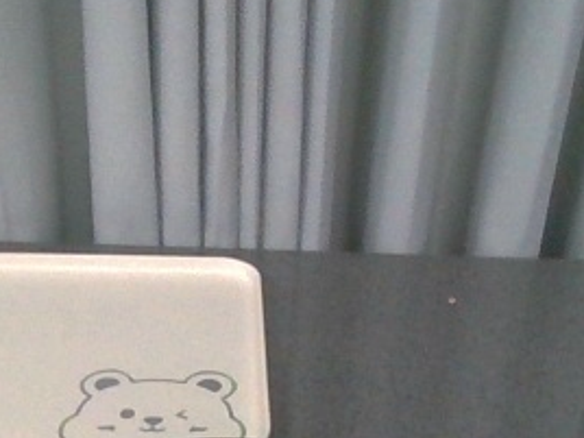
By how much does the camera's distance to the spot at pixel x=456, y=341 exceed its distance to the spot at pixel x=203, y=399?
Around 3.9 inches deeper.

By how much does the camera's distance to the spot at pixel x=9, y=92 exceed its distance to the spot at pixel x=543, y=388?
Around 4.7 inches deeper.

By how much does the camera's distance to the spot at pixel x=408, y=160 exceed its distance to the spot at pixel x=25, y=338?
Around 5.3 inches deeper.

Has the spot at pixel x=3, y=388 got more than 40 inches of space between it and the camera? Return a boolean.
false

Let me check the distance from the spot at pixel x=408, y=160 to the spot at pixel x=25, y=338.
Looks like 13.5 inches.

